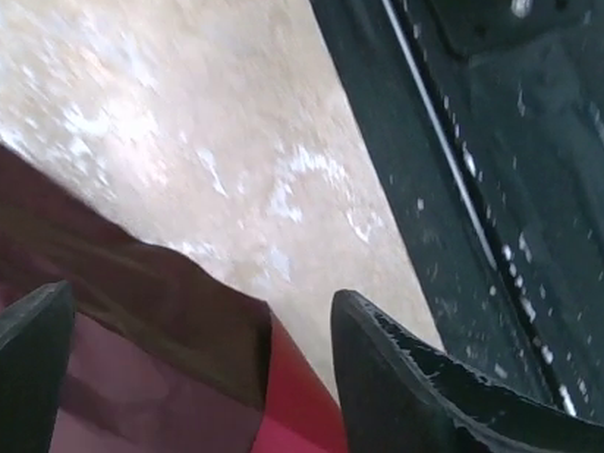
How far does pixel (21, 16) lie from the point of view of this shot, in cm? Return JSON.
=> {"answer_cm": 29.0}
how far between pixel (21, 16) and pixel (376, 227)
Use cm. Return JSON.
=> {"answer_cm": 19.8}
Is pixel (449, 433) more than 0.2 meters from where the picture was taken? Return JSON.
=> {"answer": false}
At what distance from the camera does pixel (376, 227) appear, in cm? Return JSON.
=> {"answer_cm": 29.4}
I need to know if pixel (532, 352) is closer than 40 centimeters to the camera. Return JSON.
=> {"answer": true}
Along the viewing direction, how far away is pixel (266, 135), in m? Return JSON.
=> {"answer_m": 0.294}
